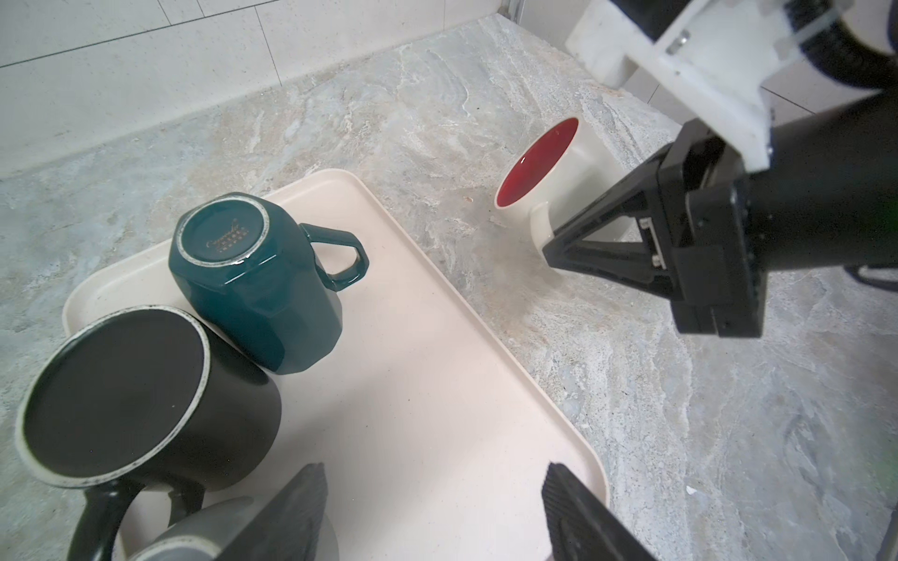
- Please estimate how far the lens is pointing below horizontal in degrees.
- about 57 deg
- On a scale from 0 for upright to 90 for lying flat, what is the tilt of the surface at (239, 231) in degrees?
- about 87 deg
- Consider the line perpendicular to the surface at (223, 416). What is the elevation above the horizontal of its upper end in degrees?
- about 0 deg
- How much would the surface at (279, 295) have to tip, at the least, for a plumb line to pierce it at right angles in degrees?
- about 70 deg
